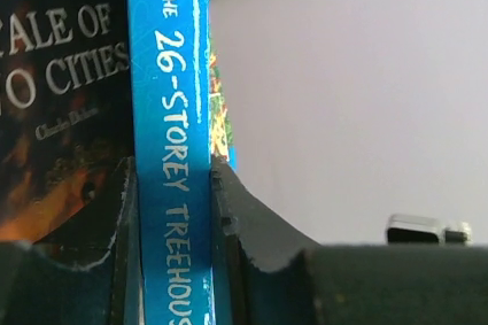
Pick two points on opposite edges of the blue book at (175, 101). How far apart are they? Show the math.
Physical size ≈ 2.0 cm
Endpoints: (133, 102), (209, 101)
Apparent size = √((209 - 133)² + (102 - 101)²) = 76 px
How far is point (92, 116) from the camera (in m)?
0.166
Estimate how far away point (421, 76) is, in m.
0.684
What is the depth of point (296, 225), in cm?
76.3
